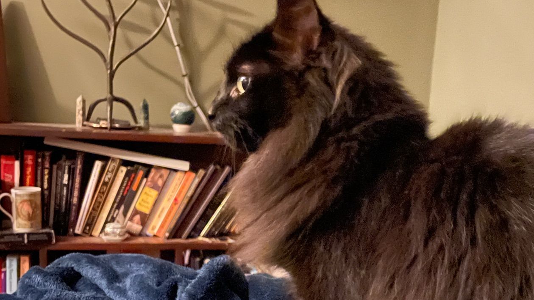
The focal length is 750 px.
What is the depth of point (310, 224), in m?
1.035
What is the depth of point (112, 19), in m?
1.931
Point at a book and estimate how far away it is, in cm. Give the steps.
Location: (118, 152)
Opposite edges: (44, 139), (188, 166)
Size in the image = sqrt((188 - 44)**2 + (166 - 139)**2) = 147 px
True size ~ 36.9 cm
Depth = focal length * true size / size in the image = 750 * 36.9 / 147 = 188.3 cm
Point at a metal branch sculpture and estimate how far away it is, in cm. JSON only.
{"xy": [112, 31], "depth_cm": 188.7}
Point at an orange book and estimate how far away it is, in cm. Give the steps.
Location: (175, 203)
Opposite edges: (157, 237), (192, 170)
Size in the image = sqrt((192 - 157)**2 + (237 - 170)**2) = 76 px
True size ~ 19.0 cm
Depth = focal length * true size / size in the image = 750 * 19.0 / 76 = 187.5 cm
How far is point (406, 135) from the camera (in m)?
1.054
